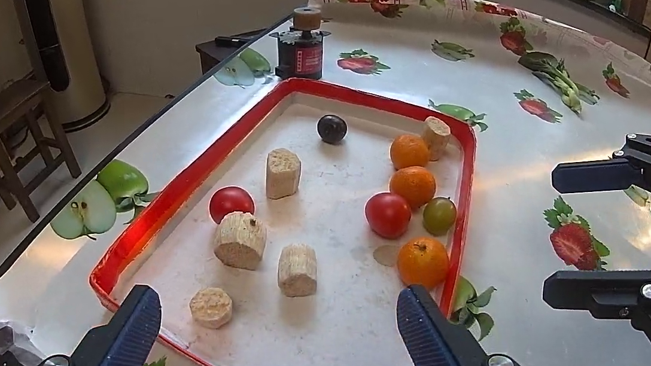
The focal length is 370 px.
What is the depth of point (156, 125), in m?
0.342
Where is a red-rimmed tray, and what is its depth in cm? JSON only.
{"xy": [327, 356], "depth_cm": 19.7}
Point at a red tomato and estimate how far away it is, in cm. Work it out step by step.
Position in the image: (387, 210)
Opposite edges: (379, 235), (394, 194)
Size in pixels = √((394 - 379)² + (235 - 194)²) = 44 px
Real size ≈ 3.1 cm
Depth = focal length × real size / size in pixels = 370 × 3.1 / 44 = 26.1 cm
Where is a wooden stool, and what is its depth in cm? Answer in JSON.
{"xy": [18, 99], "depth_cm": 116.4}
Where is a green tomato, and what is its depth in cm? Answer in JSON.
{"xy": [440, 210], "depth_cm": 25.3}
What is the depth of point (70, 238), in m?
0.250
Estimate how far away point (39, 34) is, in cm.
143.0
